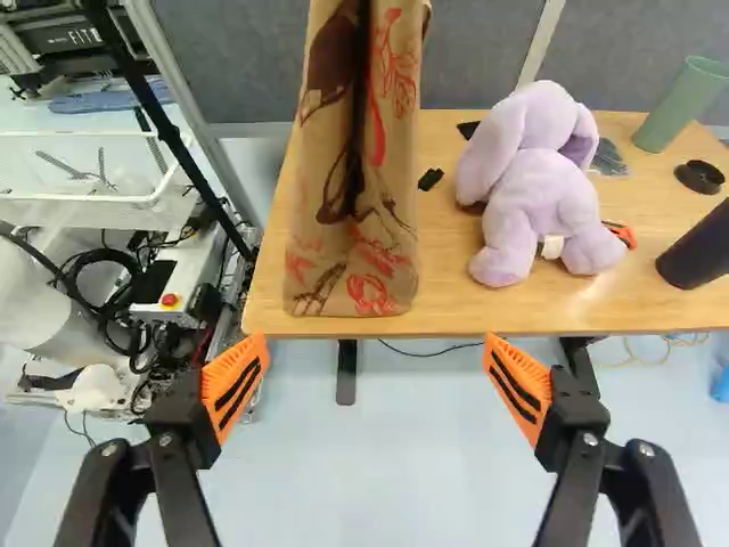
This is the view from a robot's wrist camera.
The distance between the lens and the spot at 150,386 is 25in.
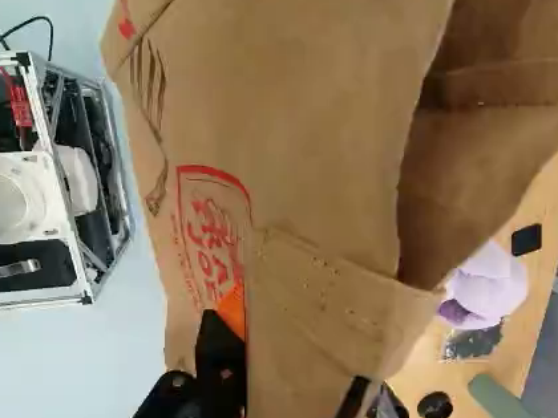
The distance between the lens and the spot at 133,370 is 55in.
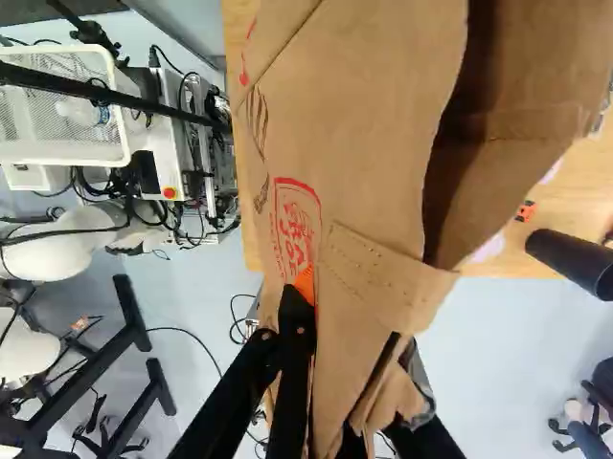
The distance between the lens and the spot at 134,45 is 40in.
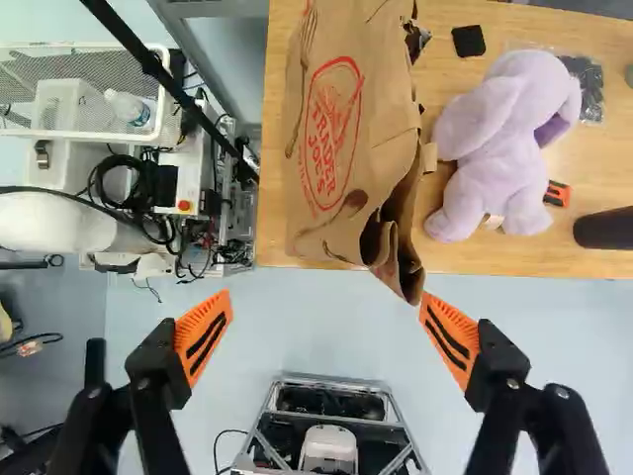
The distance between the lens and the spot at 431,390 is 46in.
